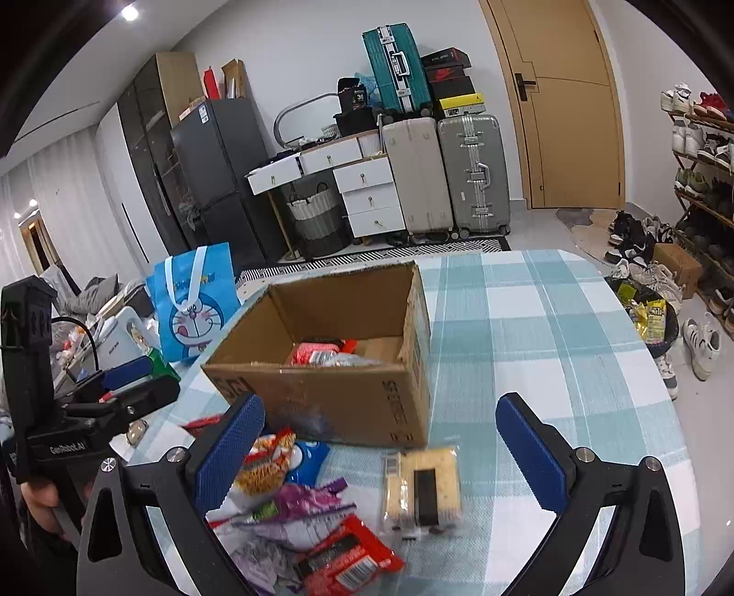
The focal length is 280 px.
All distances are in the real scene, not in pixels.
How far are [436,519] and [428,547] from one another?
3.0cm

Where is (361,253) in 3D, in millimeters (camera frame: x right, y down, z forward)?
(-158, -509, 2222)

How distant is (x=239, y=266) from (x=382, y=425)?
2904 mm

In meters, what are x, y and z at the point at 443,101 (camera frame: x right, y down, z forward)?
(0.448, -1.549, 1.548)

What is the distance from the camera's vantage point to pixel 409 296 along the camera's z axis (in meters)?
0.264

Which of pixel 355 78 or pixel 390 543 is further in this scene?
pixel 355 78

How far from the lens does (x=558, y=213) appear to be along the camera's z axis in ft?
7.286

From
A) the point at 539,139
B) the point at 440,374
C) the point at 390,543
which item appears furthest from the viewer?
the point at 539,139

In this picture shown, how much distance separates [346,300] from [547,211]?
280.5 centimetres

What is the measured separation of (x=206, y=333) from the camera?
63.5cm

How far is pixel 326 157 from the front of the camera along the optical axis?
1872 mm

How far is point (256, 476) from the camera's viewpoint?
6.93 inches

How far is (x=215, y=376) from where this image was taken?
9.96 inches

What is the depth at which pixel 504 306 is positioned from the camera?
401 millimetres

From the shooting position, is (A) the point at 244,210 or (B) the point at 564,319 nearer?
(B) the point at 564,319

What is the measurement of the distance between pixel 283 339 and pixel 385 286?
0.571ft

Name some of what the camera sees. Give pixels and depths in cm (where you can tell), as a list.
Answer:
- box (367, 303): 36.6 cm
- checked tablecloth (551, 330): 33.4 cm
- cracker pack (422, 488): 20.6 cm
- red packet (347, 560)

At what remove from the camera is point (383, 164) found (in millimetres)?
1813
